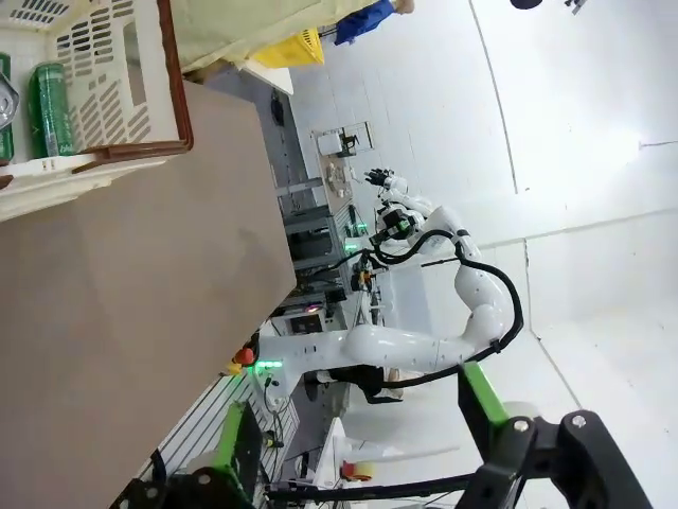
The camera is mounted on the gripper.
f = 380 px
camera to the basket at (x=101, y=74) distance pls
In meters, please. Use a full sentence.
In camera coordinates, the basket at (x=101, y=74) has a depth of 0.346 meters.
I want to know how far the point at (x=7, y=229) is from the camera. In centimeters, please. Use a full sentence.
In camera coordinates, the point at (x=7, y=229) has a depth of 30.4 centimeters.
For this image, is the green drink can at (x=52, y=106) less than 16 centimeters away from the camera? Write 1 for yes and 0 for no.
0
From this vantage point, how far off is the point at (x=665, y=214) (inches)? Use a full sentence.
Relative to the camera, the point at (x=665, y=214) sits at a depth of 140.5 inches.
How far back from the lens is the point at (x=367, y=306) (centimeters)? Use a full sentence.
Along the camera's viewing axis, the point at (x=367, y=306) is 276.3 centimeters out.
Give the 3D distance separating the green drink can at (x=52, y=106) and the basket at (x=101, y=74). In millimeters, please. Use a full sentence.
The distance of the green drink can at (x=52, y=106) from the basket at (x=101, y=74) is about 69 millimeters.
